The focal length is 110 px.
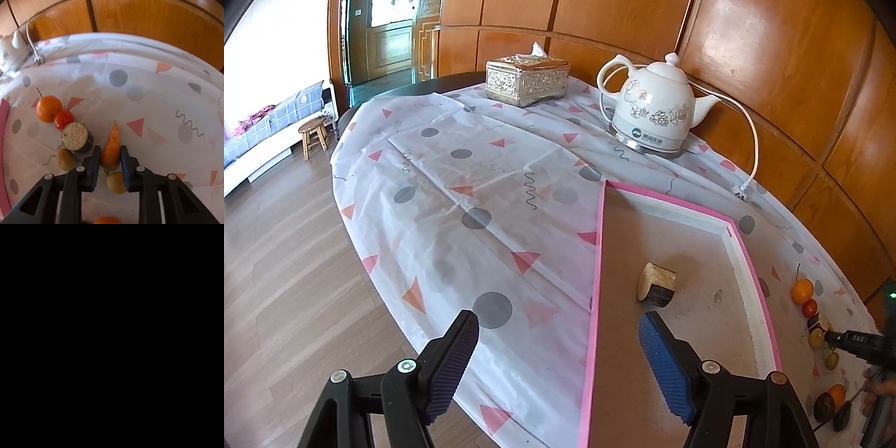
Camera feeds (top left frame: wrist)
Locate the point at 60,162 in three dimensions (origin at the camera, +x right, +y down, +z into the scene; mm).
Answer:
(-61, 58, 103)

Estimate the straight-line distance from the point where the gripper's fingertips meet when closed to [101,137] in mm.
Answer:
22

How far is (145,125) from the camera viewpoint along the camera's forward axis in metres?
0.140

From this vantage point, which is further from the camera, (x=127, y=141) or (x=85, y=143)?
(x=127, y=141)

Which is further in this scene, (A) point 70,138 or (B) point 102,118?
(B) point 102,118

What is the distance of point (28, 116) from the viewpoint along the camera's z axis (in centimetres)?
15.6

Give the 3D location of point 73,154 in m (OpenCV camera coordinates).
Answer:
(-0.051, 0.057, 0.126)

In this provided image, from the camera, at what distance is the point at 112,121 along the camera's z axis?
0.146 meters

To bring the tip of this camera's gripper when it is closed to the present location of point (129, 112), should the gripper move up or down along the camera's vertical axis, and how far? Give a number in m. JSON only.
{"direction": "up", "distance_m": 0.046}

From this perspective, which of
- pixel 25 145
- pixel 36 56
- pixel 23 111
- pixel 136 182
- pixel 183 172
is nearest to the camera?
pixel 136 182

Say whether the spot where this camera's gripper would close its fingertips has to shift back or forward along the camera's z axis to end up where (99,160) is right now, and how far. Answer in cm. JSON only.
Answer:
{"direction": "back", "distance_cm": 2.2}

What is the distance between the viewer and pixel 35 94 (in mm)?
179

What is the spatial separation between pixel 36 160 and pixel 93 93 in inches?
5.64

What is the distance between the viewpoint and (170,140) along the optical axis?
127 mm

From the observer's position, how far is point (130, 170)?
74 mm

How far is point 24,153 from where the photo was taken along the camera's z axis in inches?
4.86

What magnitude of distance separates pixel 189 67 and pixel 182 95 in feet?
0.338

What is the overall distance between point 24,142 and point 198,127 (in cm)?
29.6

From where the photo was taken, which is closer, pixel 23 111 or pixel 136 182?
pixel 136 182

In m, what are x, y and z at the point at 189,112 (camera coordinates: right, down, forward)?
(0.127, -0.001, 0.141)

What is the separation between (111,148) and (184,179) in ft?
0.375

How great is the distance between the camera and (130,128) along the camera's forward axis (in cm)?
14.0

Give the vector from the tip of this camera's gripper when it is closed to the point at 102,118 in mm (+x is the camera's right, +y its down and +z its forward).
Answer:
(-12, -38, 23)

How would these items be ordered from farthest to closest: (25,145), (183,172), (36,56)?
(36,56), (25,145), (183,172)

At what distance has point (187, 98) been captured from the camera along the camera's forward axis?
0.470 feet

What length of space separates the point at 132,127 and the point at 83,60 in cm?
14.7

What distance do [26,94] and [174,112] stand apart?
0.976 feet
